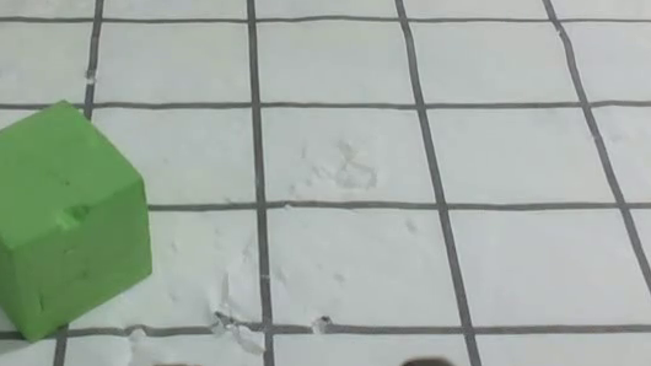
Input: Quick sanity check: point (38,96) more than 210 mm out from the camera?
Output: Yep
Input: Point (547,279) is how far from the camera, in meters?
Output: I'd say 0.286 m.
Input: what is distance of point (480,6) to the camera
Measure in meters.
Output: 0.368 m or so.
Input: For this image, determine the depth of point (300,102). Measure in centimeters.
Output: 32.8 cm, roughly.
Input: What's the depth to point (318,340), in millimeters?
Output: 267 mm or so.
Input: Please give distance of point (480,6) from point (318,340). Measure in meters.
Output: Looks like 0.149 m.
